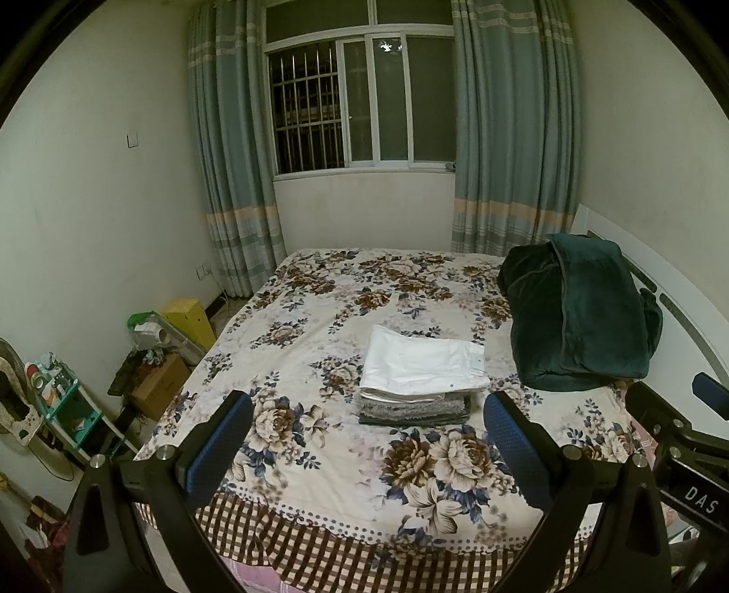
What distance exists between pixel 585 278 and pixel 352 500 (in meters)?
0.854

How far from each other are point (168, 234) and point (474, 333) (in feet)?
5.212

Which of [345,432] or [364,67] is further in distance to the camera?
[364,67]

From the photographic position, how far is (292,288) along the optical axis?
1164 mm

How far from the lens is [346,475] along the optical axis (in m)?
0.480

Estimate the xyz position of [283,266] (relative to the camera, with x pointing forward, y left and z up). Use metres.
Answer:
(1.371, 0.410, 0.154)

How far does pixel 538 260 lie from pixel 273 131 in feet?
5.094

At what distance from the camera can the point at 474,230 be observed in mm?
1395

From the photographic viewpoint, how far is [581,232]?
109.8cm

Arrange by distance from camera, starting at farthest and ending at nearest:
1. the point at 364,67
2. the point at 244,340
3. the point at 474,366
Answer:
the point at 364,67, the point at 244,340, the point at 474,366

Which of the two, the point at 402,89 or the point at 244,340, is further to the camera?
the point at 402,89

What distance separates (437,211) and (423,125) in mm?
484

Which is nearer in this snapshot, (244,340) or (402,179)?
(244,340)

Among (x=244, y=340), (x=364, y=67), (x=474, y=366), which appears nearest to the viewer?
(x=474, y=366)

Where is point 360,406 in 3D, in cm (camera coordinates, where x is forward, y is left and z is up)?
(53.0, 0.8, -22.0)

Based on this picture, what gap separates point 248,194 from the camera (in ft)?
4.654

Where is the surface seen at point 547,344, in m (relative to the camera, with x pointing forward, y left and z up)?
(0.632, -0.497, -0.127)

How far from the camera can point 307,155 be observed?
4.974 ft

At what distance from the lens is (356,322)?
3.050 feet

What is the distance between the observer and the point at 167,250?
1.274 metres

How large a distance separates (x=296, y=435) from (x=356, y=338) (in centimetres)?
36.8

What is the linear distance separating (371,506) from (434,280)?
890 millimetres

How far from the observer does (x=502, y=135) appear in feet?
3.541
